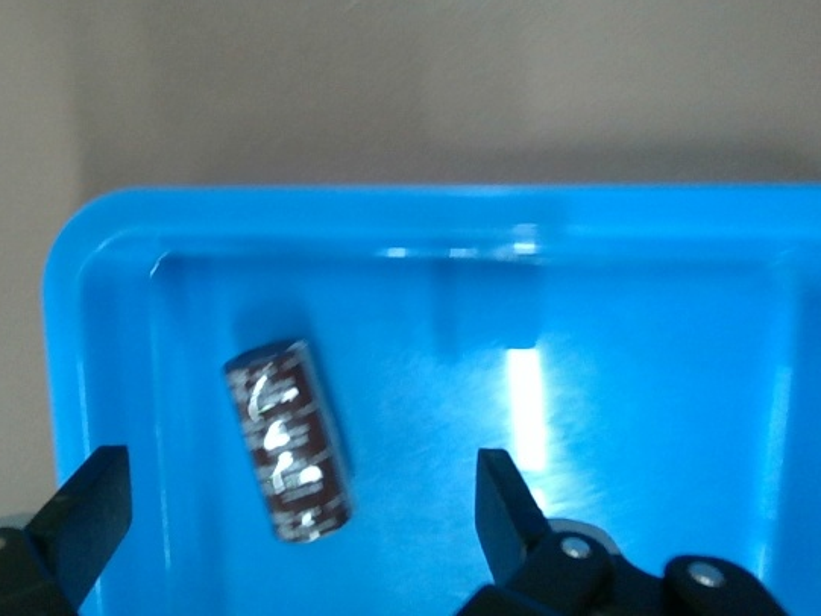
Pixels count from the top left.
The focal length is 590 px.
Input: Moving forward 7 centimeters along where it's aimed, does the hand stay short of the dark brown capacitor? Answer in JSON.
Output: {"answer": false}
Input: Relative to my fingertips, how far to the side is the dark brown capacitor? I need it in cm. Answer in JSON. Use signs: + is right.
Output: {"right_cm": -0.7}
